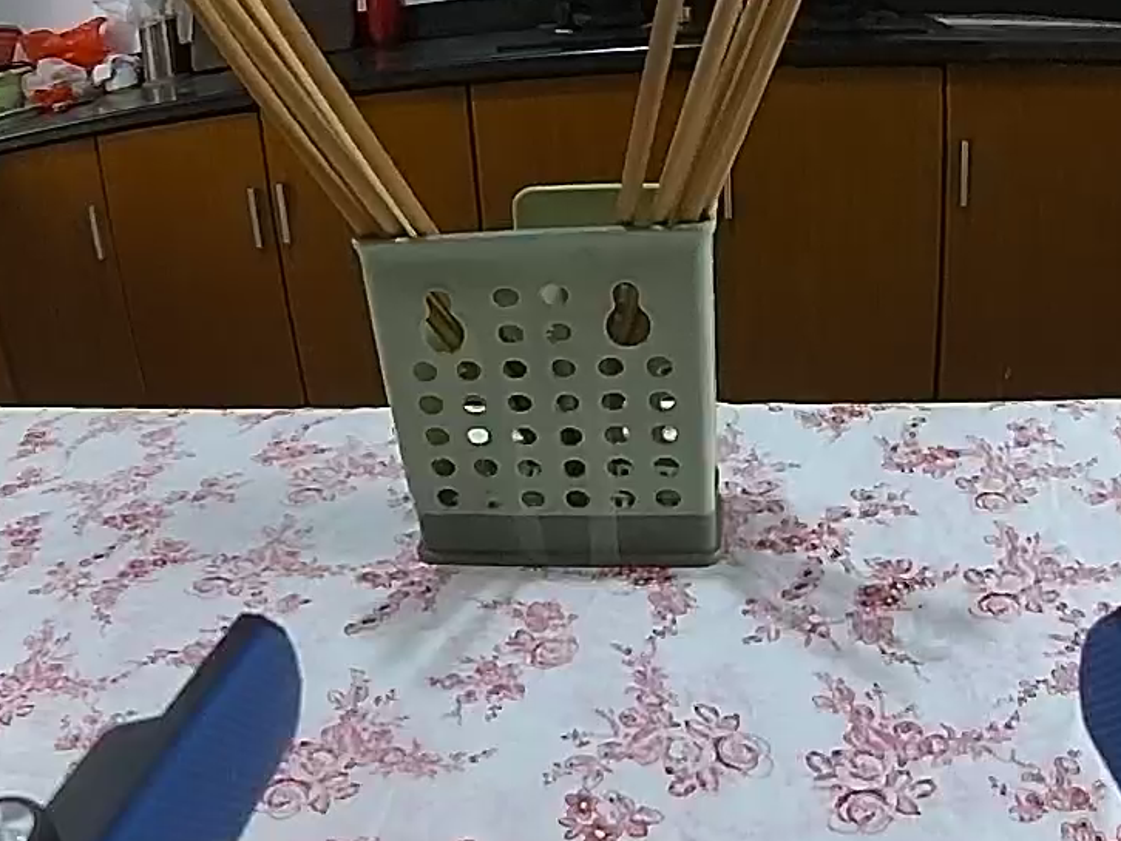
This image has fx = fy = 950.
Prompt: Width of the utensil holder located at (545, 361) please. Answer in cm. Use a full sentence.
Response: Side to side, the width of the utensil holder located at (545, 361) is about 12.9 centimeters.

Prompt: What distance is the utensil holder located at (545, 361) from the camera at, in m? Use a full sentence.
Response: Seen from the camera, the utensil holder located at (545, 361) lies at a depth of 0.350 meters.

